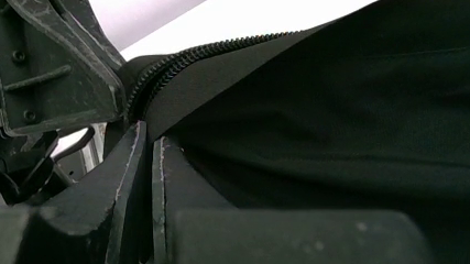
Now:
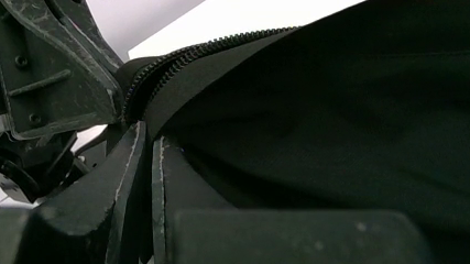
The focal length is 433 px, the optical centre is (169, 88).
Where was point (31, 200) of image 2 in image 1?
[9, 205]
